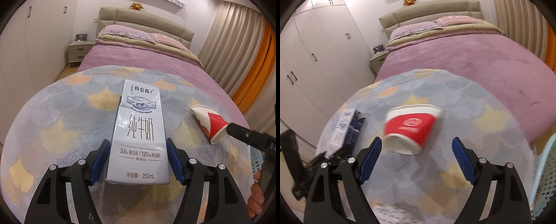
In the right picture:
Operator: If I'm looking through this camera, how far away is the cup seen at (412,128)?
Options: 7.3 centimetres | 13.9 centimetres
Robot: 13.9 centimetres
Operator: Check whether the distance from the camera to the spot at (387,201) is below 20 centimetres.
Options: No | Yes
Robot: Yes
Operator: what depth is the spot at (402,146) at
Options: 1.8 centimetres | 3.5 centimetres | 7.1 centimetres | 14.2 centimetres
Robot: 14.2 centimetres
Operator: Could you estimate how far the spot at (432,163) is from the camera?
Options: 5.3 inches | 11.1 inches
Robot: 5.3 inches
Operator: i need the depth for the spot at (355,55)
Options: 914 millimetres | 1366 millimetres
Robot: 1366 millimetres
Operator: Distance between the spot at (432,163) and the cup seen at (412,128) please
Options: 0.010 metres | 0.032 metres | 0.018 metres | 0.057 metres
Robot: 0.057 metres
